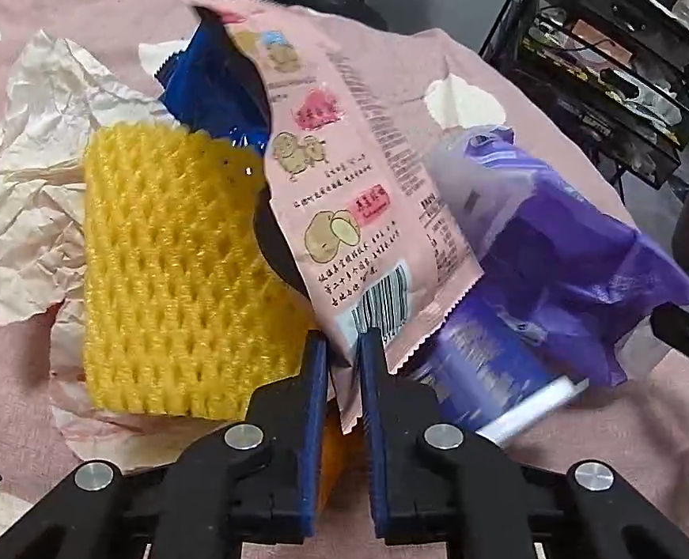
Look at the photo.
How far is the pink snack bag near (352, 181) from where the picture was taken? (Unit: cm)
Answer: Estimated at 12.7 cm.
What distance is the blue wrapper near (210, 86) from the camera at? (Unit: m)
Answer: It's roughly 0.165 m from the lens.
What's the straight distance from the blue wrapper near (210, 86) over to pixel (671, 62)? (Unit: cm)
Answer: Looks like 85.7 cm.
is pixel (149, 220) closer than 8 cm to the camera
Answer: no
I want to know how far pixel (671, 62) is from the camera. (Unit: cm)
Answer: 65.7 cm or so.
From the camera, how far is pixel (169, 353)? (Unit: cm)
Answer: That's 12.4 cm.
